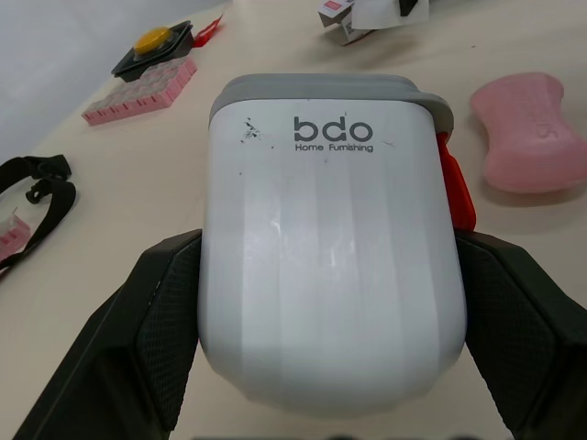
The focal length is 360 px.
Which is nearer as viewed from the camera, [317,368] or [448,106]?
[317,368]

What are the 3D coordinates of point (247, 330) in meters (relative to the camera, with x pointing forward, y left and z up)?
(0.071, 0.010, -0.022)

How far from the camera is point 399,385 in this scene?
7.0 cm

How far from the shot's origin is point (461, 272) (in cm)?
8.8

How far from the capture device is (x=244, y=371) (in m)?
0.071

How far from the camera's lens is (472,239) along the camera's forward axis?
84 mm

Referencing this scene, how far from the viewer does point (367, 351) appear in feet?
0.227

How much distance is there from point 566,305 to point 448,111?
5.9cm

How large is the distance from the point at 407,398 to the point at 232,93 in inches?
3.33

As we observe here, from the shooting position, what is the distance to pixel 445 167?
0.104 meters

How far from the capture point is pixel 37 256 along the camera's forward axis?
1.164 feet

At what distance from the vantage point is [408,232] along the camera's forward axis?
0.079 m

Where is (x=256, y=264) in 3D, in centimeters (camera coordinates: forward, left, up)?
(7.6, 0.8, -0.9)

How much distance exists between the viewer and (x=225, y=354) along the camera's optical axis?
0.237 feet

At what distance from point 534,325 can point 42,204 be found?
18.97 inches

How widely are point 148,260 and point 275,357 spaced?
0.108 feet

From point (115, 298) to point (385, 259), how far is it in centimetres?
5.3

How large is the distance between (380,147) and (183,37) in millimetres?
595

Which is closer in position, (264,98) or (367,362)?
(367,362)

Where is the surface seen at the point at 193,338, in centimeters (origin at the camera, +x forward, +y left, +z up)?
(8.3, 2.4, -2.7)
